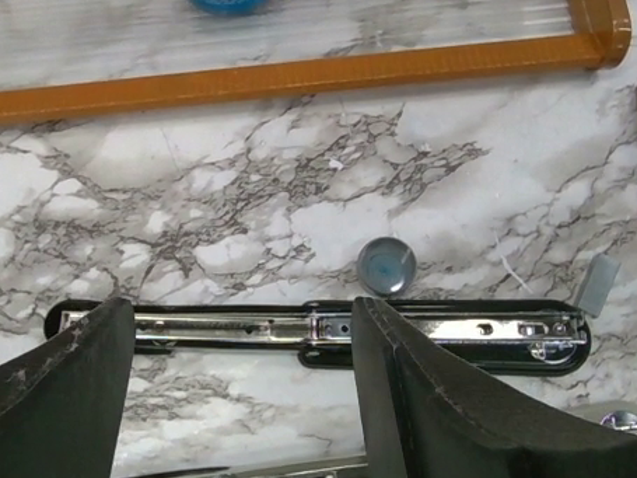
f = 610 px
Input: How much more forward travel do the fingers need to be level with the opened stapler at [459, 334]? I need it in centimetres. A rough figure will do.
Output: That'd be 8 centimetres.
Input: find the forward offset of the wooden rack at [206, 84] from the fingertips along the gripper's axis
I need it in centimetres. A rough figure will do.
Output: About 22 centimetres.
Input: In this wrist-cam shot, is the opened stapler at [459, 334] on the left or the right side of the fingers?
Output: From what I can see, right.
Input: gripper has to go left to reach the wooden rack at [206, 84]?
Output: yes
